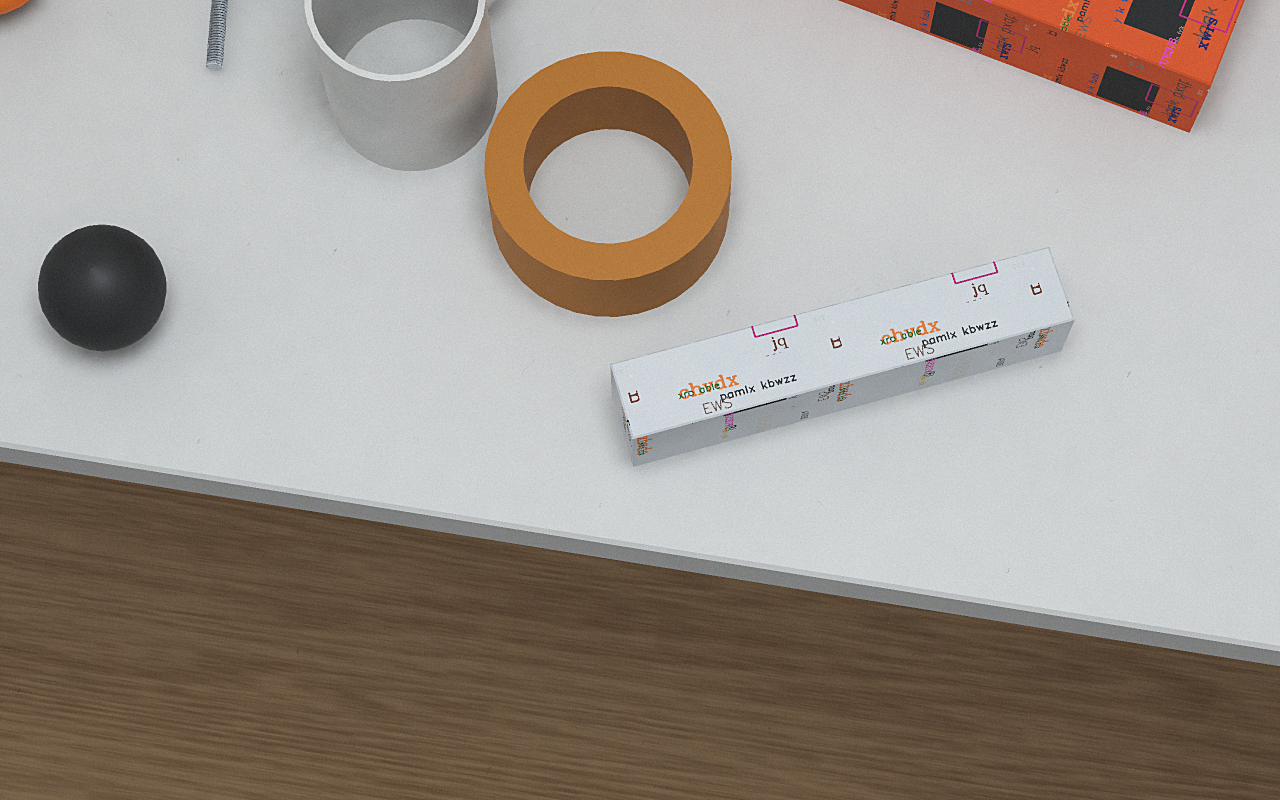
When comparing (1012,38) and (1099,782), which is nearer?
(1012,38)

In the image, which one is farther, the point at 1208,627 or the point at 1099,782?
the point at 1099,782

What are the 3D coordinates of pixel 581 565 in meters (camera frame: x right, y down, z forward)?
(-0.042, 0.118, 1.968)

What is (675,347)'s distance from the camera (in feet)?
3.993

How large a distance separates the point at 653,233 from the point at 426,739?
0.782 metres

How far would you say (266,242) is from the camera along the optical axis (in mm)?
1280

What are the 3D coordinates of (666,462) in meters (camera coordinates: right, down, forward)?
(0.012, 0.028, 1.246)

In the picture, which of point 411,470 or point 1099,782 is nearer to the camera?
point 411,470

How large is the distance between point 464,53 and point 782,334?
185 mm

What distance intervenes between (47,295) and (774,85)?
1.147 feet

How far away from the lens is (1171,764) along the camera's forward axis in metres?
1.922

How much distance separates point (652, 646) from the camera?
1949 mm

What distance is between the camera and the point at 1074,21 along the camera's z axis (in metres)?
1.252

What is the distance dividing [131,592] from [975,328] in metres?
0.917

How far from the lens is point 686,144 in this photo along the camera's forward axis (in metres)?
1.253

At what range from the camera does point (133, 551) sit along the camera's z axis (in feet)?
6.472

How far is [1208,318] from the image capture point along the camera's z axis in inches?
49.85
